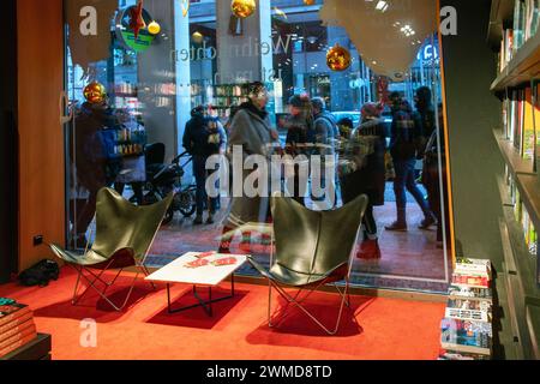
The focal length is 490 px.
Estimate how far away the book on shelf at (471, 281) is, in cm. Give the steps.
Edge pixels: (452, 279), (490, 282)
Actual size ≈ 25.5 cm
Size in pixels = √((490 − 452)² + (282 − 279)²) = 38 px
Depth = focal length × actual size ÷ size in pixels = 490 × 25.5 ÷ 38 = 328.8 cm
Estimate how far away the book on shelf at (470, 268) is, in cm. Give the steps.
Edge pixels: (454, 266), (490, 268)
Actual size ≈ 26.2 cm
Size in pixels = √((490 − 454)² + (268 − 266)²) = 36 px
Depth = focal length × actual size ÷ size in pixels = 490 × 26.2 ÷ 36 = 356.6 cm
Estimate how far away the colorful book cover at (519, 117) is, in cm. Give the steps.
Edge pixels: (519, 89), (517, 150)
Actual size ≈ 31.5 cm
Size in pixels = √((519 − 517)² + (150 − 89)²) = 61 px
Depth = focal length × actual size ÷ size in pixels = 490 × 31.5 ÷ 61 = 253.0 cm
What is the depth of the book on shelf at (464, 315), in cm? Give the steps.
Edge pixels: (444, 312), (490, 316)
Actual size ≈ 25.8 cm
Size in pixels = √((490 − 444)² + (316 − 312)²) = 46 px
Depth = focal length × actual size ÷ size in pixels = 490 × 25.8 ÷ 46 = 274.8 cm
